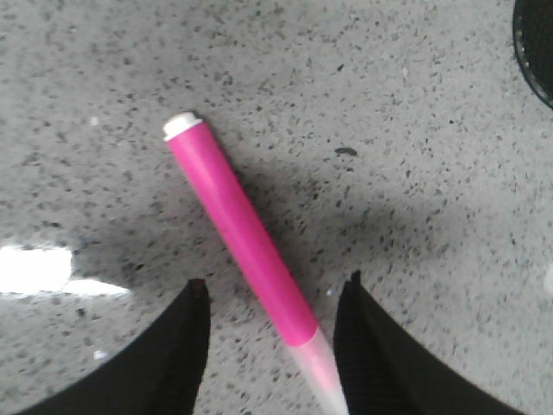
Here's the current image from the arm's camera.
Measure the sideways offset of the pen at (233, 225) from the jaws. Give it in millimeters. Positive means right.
-15
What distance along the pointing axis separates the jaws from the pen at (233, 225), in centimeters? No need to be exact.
5
